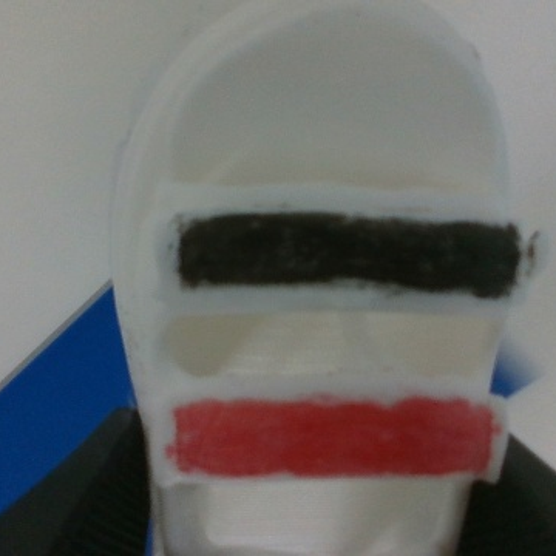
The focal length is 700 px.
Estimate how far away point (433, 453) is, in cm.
8.7
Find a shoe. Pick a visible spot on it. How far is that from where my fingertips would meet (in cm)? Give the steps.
Where the fingertips would meet: at (289, 469), depth ≈ 11.9 cm
Shoe: at (326, 309), depth ≈ 8.8 cm
Forward = object depth − fingertip depth = 8.8 − 11.9 = -3.1 cm
Right of the fingertips ≈ 0.3 cm
Down from the fingertips ≈ -2.9 cm
Distance = √(forward² + right² + down²) = √((-3.1)² + 0.3² + (-2.9)²) = 4.3 cm
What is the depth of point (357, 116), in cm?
9.7
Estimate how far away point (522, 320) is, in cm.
19.6
